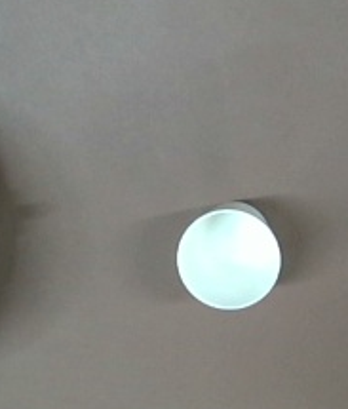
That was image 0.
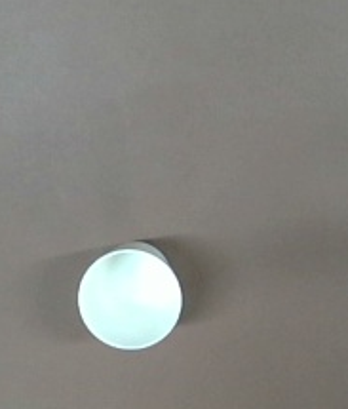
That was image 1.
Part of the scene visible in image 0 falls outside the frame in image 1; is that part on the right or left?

Left.

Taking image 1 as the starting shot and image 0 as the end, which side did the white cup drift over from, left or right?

Left.

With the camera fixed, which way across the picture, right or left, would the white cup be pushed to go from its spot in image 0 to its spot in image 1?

Left.

